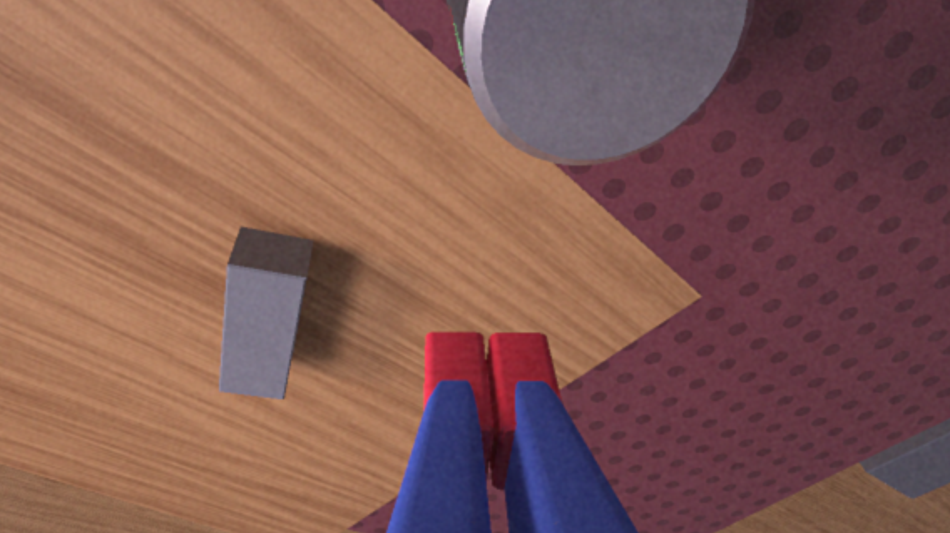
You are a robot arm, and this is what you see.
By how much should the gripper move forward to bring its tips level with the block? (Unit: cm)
16.2 cm
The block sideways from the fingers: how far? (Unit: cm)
Left by 9.7 cm
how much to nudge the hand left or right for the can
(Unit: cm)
Right by 3.2 cm
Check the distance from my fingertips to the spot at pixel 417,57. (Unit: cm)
19.7 cm
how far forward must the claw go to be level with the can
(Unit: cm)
8.6 cm
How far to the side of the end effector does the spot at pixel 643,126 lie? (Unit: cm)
Right by 5.1 cm
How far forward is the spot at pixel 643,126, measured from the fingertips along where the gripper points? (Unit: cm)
8.8 cm
